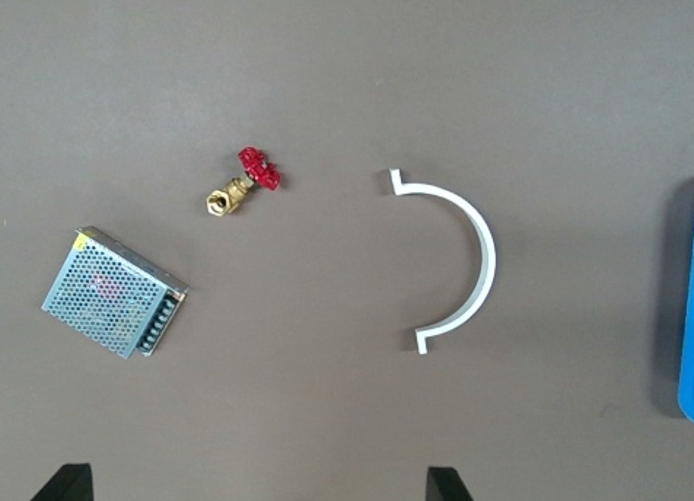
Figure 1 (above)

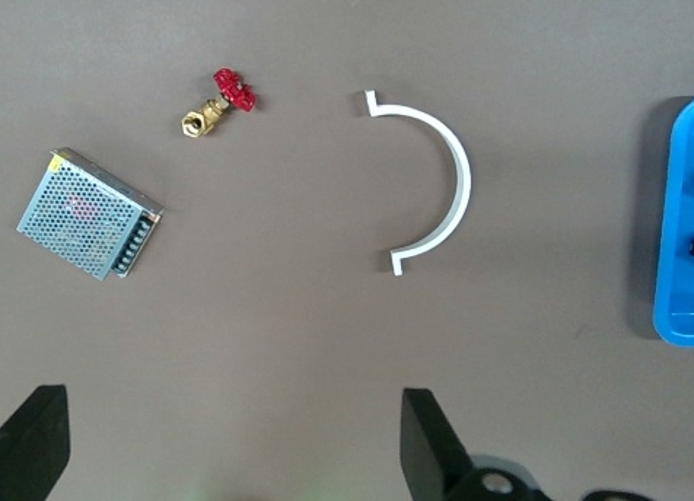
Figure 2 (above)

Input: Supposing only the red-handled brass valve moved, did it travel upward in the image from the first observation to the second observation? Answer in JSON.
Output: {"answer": "yes"}
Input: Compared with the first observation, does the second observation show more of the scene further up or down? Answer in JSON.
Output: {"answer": "down"}
